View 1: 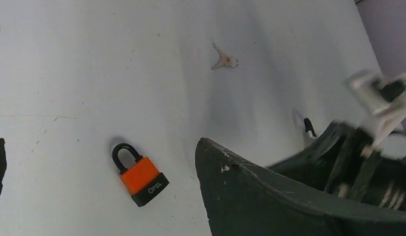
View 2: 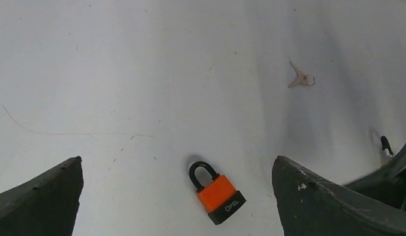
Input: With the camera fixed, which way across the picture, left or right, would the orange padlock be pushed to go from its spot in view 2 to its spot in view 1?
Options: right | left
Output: left
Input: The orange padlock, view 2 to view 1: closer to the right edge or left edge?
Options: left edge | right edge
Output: left edge
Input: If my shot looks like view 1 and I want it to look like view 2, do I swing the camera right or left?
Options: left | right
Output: left
